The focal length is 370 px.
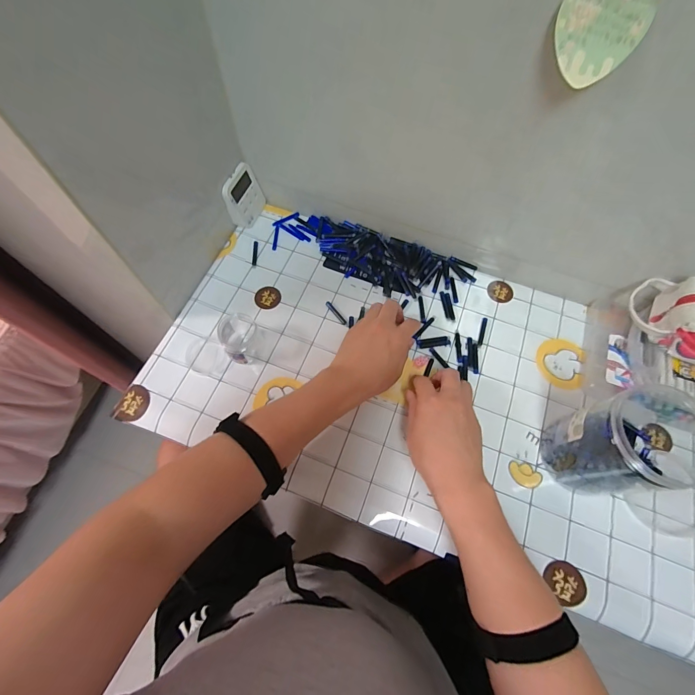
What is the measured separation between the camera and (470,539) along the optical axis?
347mm

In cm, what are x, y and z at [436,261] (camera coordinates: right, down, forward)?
(14.4, -13.9, 59.0)

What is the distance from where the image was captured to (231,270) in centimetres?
58.3

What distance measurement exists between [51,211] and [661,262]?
877mm

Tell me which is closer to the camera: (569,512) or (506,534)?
(506,534)

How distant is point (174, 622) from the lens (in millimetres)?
508

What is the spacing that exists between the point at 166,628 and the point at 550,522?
1.751ft

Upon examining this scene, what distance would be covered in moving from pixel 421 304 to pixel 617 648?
64.56 inches

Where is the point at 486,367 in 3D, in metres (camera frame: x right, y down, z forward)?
(0.202, 0.030, 0.532)

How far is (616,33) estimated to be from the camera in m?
0.302

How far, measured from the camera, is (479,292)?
585 millimetres

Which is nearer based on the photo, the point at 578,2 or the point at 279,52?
the point at 578,2

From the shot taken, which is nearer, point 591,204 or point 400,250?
point 591,204

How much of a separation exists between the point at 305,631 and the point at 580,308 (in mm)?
579

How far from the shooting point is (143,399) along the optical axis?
49.0cm

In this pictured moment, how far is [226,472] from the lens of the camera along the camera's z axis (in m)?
0.336

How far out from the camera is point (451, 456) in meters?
0.387

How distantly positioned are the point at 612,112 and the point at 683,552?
51.3 centimetres

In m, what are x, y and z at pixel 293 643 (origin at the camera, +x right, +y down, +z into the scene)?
(-0.048, 0.262, 0.323)

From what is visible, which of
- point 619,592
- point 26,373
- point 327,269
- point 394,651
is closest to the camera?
point 394,651

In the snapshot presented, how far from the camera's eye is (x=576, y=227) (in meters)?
0.490

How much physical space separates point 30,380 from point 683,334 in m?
1.211

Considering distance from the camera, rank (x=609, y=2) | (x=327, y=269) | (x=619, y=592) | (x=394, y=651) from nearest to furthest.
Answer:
(x=609, y=2), (x=394, y=651), (x=619, y=592), (x=327, y=269)
